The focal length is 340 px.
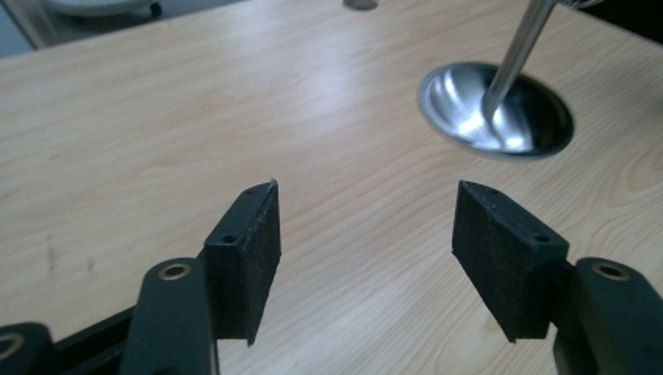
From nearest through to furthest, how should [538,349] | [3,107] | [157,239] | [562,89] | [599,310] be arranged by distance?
[599,310] < [538,349] < [157,239] < [3,107] < [562,89]

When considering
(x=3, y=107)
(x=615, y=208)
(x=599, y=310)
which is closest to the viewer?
(x=599, y=310)

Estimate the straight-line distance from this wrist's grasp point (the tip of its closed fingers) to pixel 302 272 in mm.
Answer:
118

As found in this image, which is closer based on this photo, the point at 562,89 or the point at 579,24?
the point at 562,89

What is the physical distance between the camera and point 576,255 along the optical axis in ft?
0.76

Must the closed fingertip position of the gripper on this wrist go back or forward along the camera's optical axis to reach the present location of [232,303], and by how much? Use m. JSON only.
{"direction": "back", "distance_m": 0.041}

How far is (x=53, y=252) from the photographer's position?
8.76 inches

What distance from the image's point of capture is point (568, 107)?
0.33 metres

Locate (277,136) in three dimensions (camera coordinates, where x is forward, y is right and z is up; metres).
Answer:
(0.295, -0.047, 0.044)

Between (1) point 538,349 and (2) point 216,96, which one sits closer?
(1) point 538,349

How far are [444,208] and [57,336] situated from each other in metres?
0.26

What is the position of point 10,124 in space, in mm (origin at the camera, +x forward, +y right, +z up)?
(296, -282, 56)

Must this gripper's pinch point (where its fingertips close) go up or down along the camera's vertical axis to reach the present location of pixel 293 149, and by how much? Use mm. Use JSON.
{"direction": "up", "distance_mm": 40}

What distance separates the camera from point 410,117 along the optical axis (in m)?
0.32

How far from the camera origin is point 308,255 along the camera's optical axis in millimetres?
226

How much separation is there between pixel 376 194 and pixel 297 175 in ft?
0.21

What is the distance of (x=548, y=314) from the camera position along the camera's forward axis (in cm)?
7.0

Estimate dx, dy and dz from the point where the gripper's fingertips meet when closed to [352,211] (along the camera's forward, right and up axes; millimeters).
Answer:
(135, 6, -10)

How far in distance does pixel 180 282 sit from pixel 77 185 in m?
0.26

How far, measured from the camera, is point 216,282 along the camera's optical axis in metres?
0.07

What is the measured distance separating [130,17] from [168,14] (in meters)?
0.17

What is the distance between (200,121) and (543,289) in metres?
0.30

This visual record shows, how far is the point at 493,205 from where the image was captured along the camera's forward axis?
0.279 feet

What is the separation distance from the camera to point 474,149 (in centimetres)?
29.3

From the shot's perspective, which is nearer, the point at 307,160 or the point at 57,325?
the point at 57,325

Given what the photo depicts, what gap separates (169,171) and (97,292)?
0.330ft

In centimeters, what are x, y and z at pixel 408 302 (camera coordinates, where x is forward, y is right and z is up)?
(20.8, 4.7, -7.0)
